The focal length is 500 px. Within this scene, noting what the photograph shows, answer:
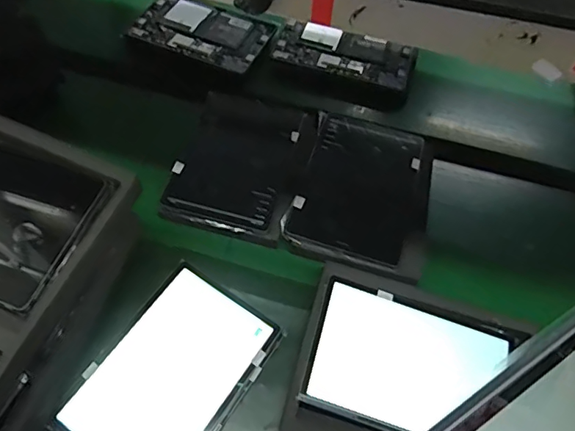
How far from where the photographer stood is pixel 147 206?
2.358 feet

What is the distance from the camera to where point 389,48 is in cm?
101.8

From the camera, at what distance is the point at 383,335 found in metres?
0.63

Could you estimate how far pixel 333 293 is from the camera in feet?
2.17

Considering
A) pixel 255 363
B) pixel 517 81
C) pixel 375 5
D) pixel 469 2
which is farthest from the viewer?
pixel 517 81

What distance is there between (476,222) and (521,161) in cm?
20.2

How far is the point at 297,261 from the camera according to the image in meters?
0.71

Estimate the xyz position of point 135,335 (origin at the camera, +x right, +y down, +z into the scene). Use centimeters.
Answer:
(-19.5, 15.3, 63.0)

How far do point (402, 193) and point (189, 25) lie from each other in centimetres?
55.2

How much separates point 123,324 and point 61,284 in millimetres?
161

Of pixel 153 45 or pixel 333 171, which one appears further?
pixel 153 45

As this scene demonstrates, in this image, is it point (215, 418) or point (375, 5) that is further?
point (215, 418)

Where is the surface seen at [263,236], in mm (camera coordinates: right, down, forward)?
(-36, 31, 725)

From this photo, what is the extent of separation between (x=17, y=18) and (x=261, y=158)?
54.8 centimetres

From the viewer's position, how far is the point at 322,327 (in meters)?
0.63

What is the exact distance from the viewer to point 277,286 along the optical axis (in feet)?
2.28

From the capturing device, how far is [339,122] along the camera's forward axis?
86.0cm

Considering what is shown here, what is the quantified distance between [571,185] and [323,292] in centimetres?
53.8

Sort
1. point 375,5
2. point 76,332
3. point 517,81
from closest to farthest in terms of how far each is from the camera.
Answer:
point 375,5 < point 76,332 < point 517,81

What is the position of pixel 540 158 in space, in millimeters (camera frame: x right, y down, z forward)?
(458, -103, 945)

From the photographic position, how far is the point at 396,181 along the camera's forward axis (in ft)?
2.65

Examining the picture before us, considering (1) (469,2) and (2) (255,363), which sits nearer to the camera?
(1) (469,2)

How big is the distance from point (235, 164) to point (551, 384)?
1.680 ft
